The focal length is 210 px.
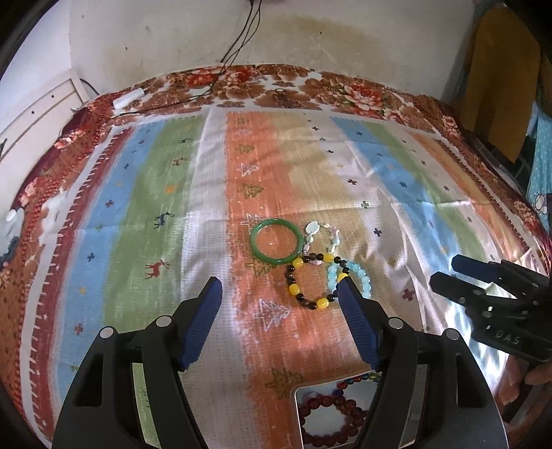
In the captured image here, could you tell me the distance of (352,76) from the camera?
769mm

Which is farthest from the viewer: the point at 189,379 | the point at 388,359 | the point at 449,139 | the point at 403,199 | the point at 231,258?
the point at 449,139

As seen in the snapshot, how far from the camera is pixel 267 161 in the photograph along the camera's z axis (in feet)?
1.326

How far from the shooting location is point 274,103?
61.5cm

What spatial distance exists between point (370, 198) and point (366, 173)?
8.0cm

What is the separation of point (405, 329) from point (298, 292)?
18.3cm

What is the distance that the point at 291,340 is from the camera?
0.683 ft

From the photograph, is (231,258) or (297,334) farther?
(231,258)

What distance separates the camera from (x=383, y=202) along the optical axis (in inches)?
14.06

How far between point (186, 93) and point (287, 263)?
734 millimetres

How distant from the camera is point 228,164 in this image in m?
0.389

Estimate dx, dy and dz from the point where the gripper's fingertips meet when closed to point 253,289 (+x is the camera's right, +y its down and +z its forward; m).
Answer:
(-0.031, 0.038, 0.113)

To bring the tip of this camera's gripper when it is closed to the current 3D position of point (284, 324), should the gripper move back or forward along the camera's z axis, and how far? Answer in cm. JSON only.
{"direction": "forward", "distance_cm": 8.9}

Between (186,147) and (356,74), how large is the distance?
88.5 cm

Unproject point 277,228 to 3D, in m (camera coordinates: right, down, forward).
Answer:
(-0.004, 0.001, 0.306)

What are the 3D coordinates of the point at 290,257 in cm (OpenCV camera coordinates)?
(1.4, 3.9, 27.5)

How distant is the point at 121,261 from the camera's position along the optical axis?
0.236m

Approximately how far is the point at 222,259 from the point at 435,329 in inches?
12.07

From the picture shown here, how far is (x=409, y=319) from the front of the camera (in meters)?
0.225

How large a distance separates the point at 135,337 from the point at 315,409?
7.44 inches

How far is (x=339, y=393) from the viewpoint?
0.555 feet

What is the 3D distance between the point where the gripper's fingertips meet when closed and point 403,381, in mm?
95

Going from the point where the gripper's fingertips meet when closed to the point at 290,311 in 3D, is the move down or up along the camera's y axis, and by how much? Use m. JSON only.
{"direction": "down", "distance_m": 0.062}

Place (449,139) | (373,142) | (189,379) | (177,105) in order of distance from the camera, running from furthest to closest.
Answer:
(449,139), (177,105), (373,142), (189,379)

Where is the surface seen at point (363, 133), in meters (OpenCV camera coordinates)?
(0.250, -0.281, 0.551)

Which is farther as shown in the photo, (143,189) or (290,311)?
(143,189)
